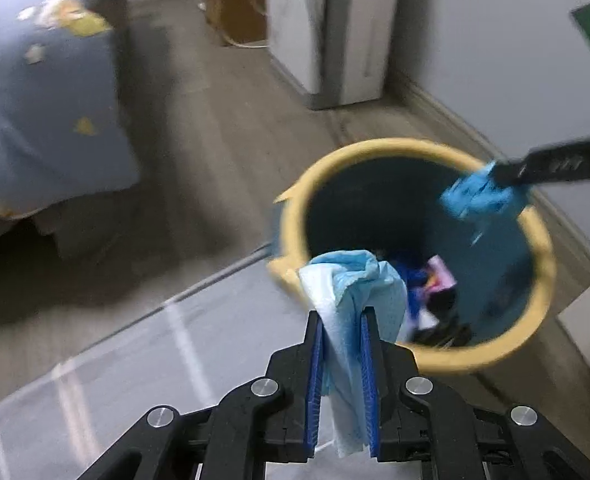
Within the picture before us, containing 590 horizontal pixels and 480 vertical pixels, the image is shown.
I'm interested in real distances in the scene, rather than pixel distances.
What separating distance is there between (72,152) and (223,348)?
0.370m

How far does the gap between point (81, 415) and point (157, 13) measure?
7.993ft

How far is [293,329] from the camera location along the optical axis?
26.2 centimetres

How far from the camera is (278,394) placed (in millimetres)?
75

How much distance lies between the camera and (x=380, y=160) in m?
0.363

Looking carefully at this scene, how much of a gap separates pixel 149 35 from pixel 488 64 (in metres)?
1.656

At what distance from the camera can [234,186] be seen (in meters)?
0.706

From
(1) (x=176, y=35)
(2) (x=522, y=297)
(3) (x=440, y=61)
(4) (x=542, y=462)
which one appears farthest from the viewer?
(1) (x=176, y=35)

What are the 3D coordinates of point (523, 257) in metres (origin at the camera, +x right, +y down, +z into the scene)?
(0.229, 0.018, 0.290)

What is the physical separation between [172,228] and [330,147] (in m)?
0.401

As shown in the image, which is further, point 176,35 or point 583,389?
point 176,35

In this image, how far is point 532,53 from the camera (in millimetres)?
470

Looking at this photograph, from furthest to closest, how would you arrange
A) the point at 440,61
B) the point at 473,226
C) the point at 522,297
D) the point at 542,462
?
the point at 440,61 > the point at 473,226 > the point at 522,297 > the point at 542,462

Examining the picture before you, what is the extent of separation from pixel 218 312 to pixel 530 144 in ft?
2.211

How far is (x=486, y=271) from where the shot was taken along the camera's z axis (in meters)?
0.367

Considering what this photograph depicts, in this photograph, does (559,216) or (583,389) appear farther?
(559,216)

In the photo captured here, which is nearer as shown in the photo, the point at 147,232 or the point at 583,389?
the point at 583,389

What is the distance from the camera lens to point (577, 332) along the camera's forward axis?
0.429 metres

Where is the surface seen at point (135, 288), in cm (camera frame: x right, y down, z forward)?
(-28.7, 8.5, 55.8)

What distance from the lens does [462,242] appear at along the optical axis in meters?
0.399

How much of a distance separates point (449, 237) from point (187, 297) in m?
0.328

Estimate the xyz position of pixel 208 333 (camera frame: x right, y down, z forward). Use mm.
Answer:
(-72, 75, 264)

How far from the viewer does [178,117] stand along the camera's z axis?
0.888 meters
